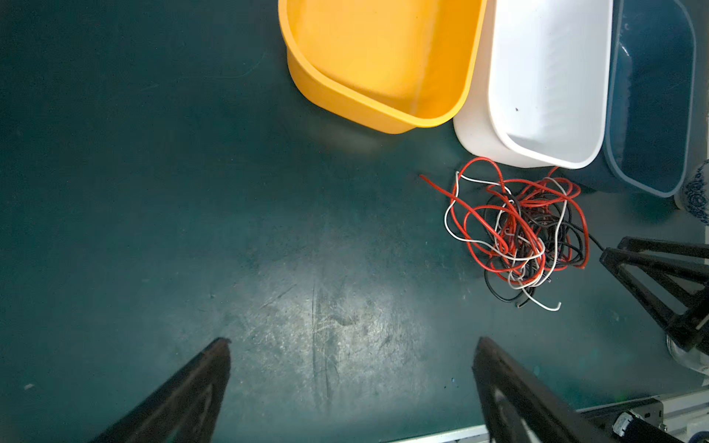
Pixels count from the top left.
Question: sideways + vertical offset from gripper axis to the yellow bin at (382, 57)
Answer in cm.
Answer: You'd move 3.8 centimetres right and 10.8 centimetres up.

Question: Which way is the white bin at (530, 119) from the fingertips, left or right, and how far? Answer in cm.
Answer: Close to 24.0 centimetres right.

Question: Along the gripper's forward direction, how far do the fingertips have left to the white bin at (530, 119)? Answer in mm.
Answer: 277 millimetres ahead.

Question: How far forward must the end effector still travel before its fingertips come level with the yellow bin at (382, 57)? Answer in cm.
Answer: Around 24.0 centimetres forward.

